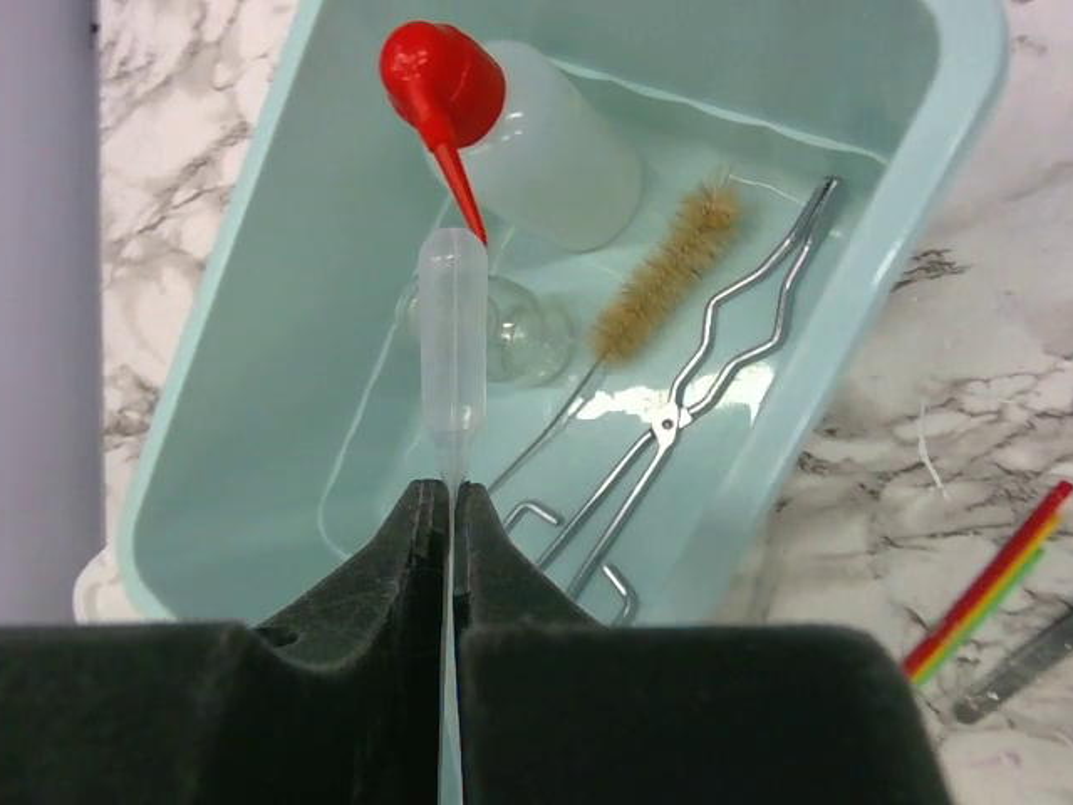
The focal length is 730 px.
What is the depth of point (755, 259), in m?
0.31
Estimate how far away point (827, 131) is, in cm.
25.3
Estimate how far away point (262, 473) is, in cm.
33.4
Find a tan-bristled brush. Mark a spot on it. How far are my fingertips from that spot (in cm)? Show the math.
Where the fingertips would meet: pixel (452, 499), depth ~ 14.9 cm
Tan-bristled brush: pixel (669, 272), depth ~ 31.8 cm
Ahead = object depth - fingertip depth = 31.8 - 14.9 = 16.9 cm
Right of the fingertips ~ 8.9 cm
Down from the fingertips ~ -7.7 cm
Distance = sqrt(ahead**2 + right**2 + down**2) = sqrt(16.9**2 + 8.9**2 + (-7.7)**2) = 20.6 cm
